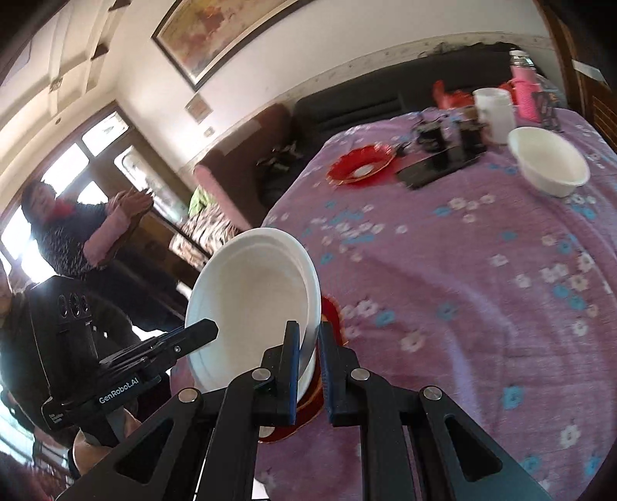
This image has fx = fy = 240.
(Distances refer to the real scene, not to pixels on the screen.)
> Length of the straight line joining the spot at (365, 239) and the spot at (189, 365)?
That's roughly 0.288 meters.
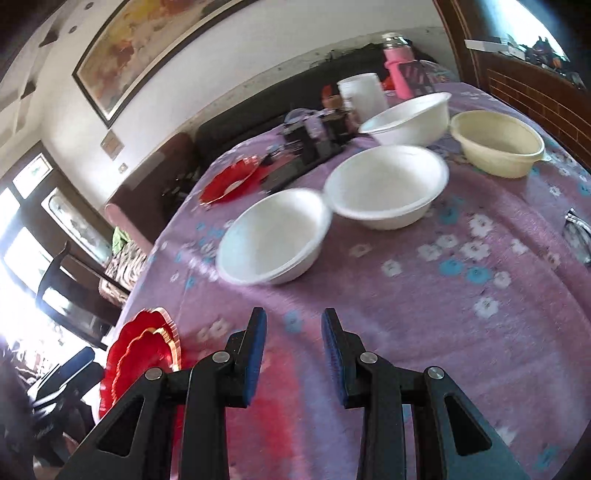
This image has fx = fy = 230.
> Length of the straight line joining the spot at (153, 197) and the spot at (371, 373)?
That's roughly 1.592 meters.
